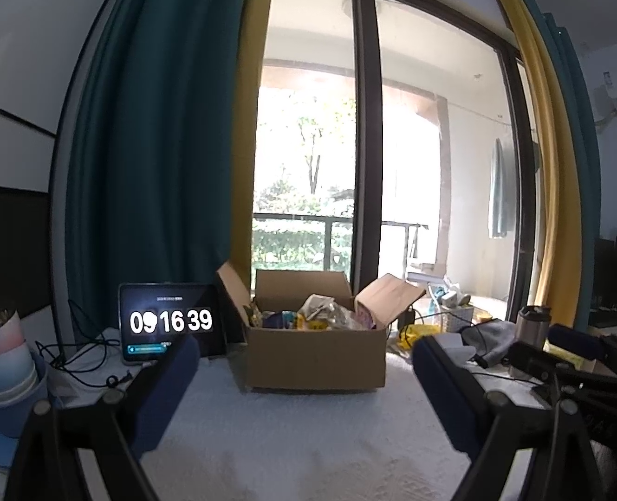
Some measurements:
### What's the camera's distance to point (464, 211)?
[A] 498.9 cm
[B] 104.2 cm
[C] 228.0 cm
B

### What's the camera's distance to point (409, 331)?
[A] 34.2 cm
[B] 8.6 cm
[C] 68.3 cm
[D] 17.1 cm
C

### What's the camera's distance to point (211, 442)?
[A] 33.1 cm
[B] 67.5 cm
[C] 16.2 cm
A

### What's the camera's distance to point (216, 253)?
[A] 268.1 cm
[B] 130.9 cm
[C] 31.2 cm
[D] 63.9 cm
D

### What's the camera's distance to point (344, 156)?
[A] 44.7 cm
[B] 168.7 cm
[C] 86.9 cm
C

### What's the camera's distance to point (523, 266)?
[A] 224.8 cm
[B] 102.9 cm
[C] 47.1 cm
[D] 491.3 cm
B

